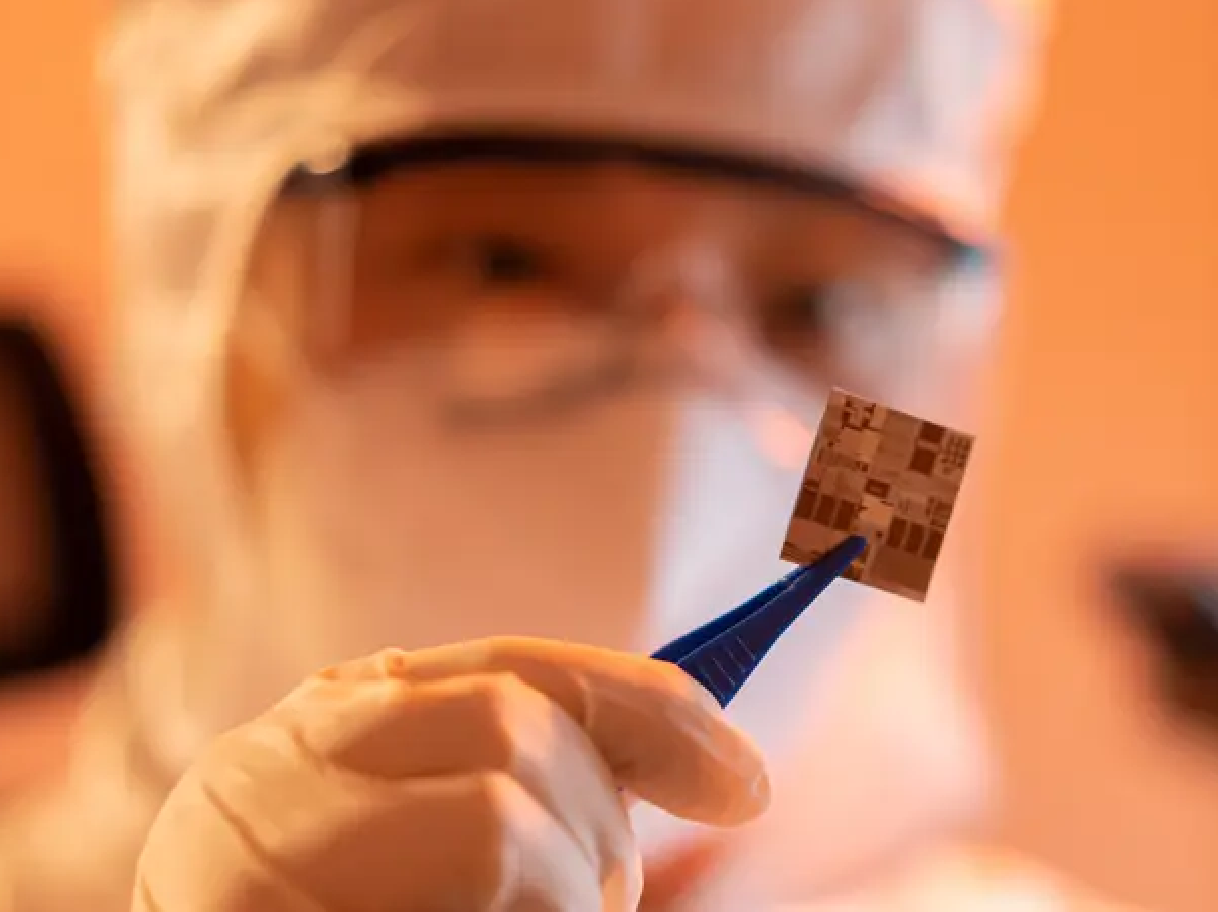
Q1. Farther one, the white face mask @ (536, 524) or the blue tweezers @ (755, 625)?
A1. white face mask

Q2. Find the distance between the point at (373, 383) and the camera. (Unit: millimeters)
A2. 511

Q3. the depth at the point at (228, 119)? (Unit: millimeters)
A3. 554

